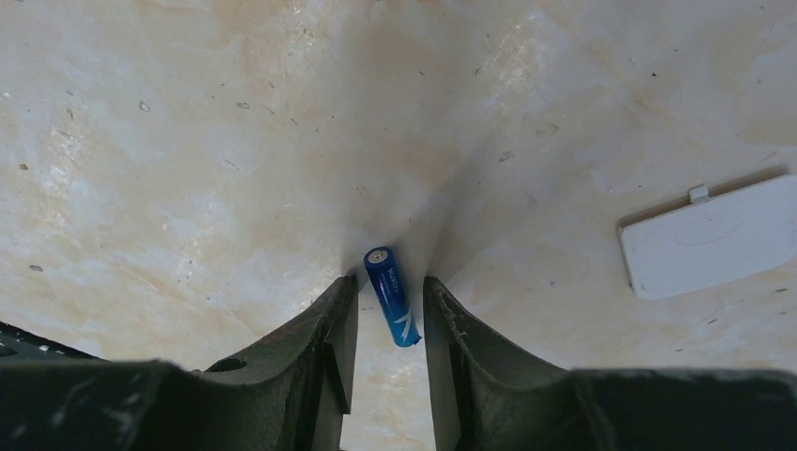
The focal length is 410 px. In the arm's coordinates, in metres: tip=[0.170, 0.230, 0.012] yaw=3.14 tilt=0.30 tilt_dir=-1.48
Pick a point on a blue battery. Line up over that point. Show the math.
Blue battery: pixel (380, 257)
Spot straight below the gripper: (387, 284)
Error right in the image ≈ -0.003 m
Error up in the image ≈ 0.014 m
Image right, in the arm's axes = (cos(yaw), sin(yaw)) = (cos(3.14), sin(3.14)) = (-1.000, 0.002)
Image up, in the arm's axes = (-sin(yaw), cos(yaw)) = (-0.002, -1.000)
Move = error right * image right + error up * image up = -0.003 * (-1.000, 0.002) + 0.014 * (-0.002, -1.000) = (0.003, -0.014) m
Target = tip + move = (0.170, 0.230) + (0.003, -0.014) = (0.173, 0.216) m
Length of the move = sqrt(0.003^2 + (-0.014)^2) = 0.014 m
Lined up already (within 0.02 m)? 0.014 < 0.02, so yes
